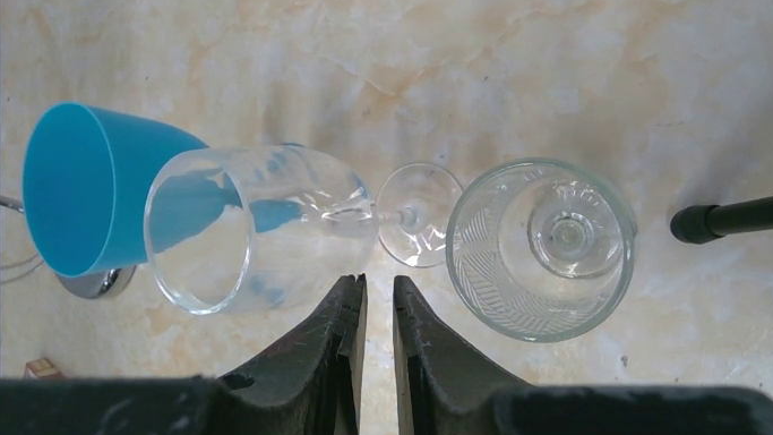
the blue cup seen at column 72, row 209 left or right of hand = Left.
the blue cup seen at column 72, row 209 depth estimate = 266mm.
